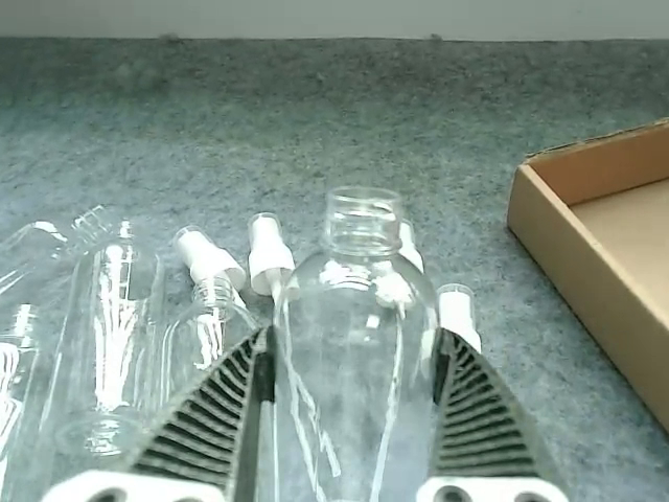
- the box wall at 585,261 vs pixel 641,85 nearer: box wall at 585,261
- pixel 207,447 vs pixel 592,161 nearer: pixel 207,447
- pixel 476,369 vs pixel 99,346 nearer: pixel 476,369
